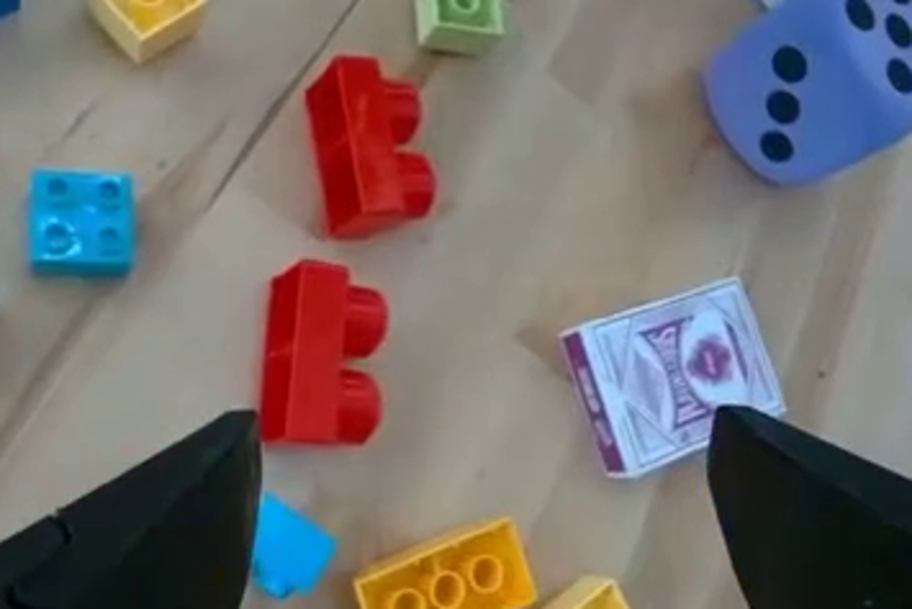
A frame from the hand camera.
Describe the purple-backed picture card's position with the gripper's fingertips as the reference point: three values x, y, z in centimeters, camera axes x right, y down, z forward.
(10.0, 1.3, 24.6)
